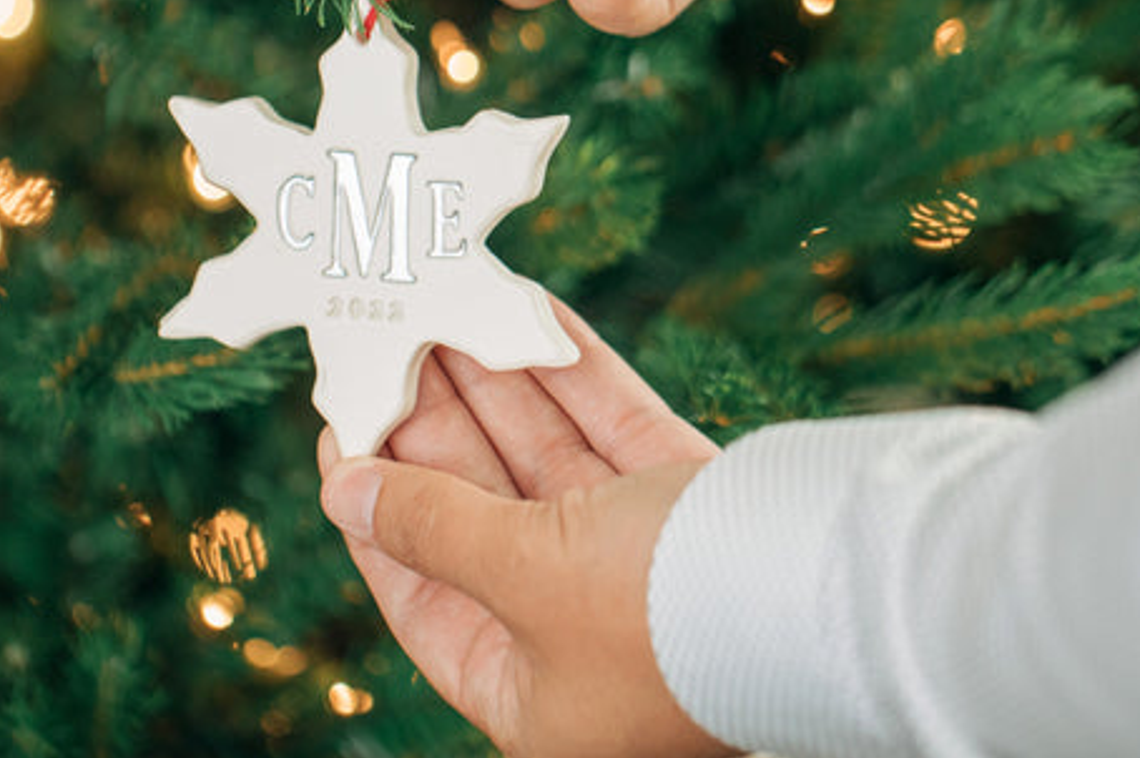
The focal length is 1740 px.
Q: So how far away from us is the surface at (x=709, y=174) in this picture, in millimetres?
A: approximately 585 millimetres
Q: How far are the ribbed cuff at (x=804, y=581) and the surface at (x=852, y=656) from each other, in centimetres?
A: approximately 1.9 centimetres
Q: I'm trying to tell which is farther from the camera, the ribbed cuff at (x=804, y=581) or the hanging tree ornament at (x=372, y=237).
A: the hanging tree ornament
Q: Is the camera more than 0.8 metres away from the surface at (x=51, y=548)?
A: no
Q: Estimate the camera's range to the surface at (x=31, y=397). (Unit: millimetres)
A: approximately 490 millimetres
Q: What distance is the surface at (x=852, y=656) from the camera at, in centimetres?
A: approximately 37.8 centimetres
